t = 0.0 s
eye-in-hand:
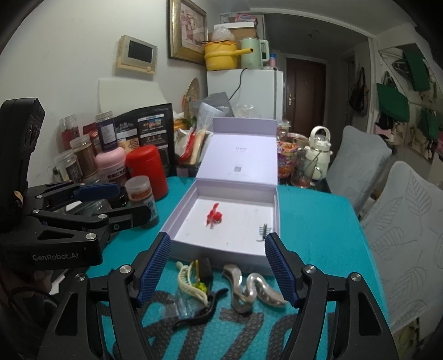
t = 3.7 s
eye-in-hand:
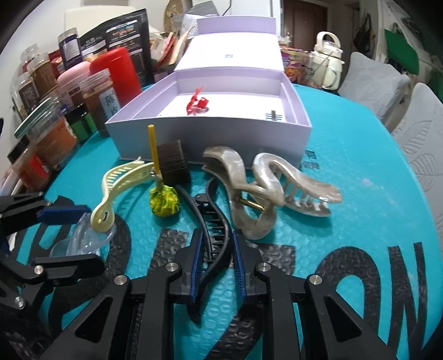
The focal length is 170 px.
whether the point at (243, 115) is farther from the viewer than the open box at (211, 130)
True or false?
true
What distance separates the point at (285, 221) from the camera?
In this image, the depth of the point at (285, 221) is roughly 0.132 m.
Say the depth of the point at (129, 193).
The depth at the point at (129, 193) is 0.163 m.
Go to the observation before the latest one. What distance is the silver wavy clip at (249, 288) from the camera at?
The camera sees the silver wavy clip at (249, 288) at a depth of 0.223 m.
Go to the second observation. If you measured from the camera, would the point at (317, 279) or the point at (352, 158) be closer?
The point at (317, 279) and the point at (352, 158) differ in depth, and the closer of them is the point at (317, 279).
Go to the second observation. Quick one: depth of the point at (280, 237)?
The distance between the camera and the point at (280, 237) comes out to 0.124 m.
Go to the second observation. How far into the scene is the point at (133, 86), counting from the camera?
In camera coordinates, the point at (133, 86) has a depth of 0.303 m.
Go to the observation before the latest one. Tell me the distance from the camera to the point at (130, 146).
The point at (130, 146) appears at a camera distance of 0.483 m.
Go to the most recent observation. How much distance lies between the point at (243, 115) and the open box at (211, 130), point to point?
A string stretched from the point at (243, 115) to the open box at (211, 130) would measure 0.118 m.
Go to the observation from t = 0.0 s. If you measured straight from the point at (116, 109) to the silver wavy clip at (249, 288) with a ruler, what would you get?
distance from the point at (116, 109) to the silver wavy clip at (249, 288) is roughly 0.661 m
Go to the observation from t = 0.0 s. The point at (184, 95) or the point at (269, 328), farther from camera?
Of the point at (184, 95) and the point at (269, 328), the one farther from the camera is the point at (184, 95).
